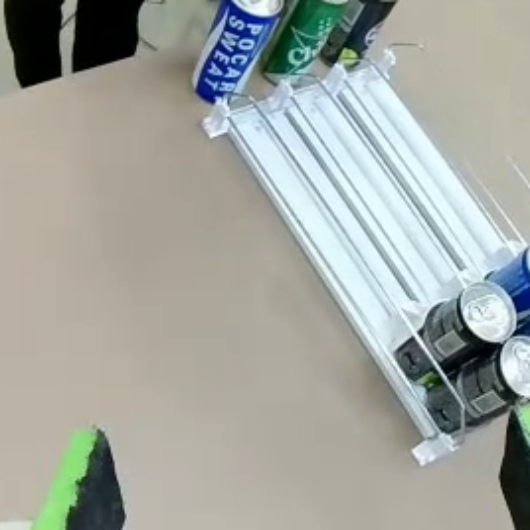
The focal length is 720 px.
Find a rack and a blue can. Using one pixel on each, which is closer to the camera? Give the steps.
Rack: pixel (390, 226), depth ≈ 69.6 cm
Blue can: pixel (250, 8), depth ≈ 60.4 cm
Comparison: 60.4 < 69.6
Answer: blue can
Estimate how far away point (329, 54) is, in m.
0.771
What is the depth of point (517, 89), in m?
0.878
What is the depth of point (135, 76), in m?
0.687
